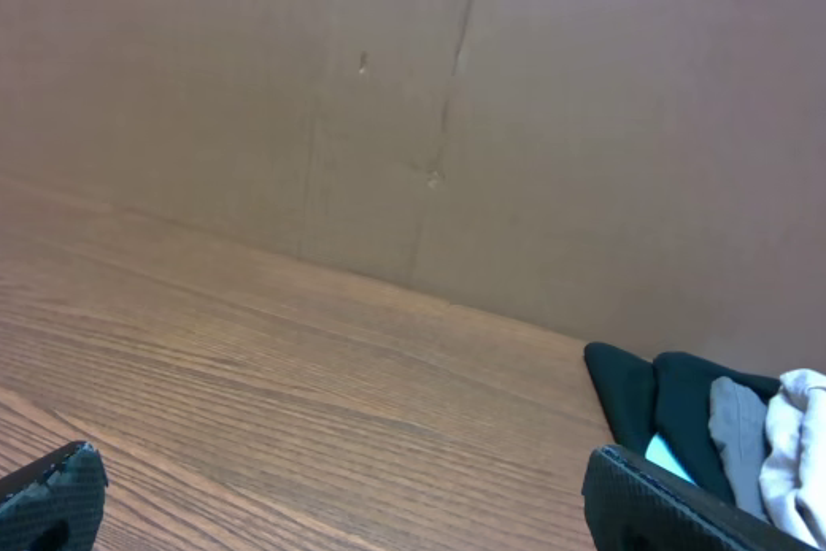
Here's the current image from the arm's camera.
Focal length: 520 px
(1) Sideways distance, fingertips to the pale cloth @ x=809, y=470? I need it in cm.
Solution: right 30.4 cm
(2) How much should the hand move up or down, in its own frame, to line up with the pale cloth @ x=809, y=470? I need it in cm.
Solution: down 17.9 cm
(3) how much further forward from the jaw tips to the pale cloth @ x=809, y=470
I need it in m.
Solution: approx. 0.184 m
